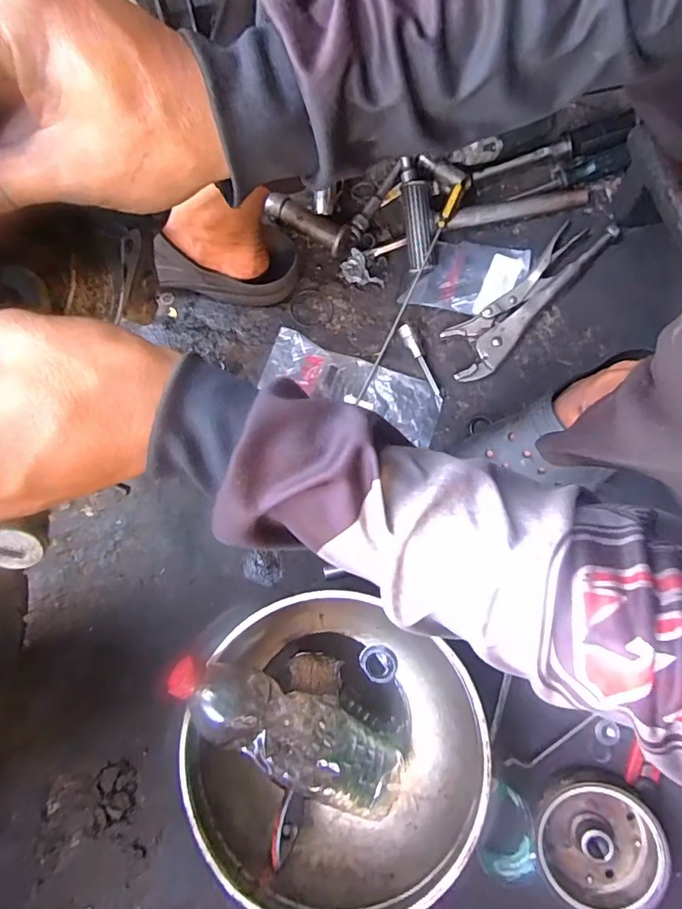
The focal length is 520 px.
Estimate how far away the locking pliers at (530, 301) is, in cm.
59.5
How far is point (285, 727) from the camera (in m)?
0.42
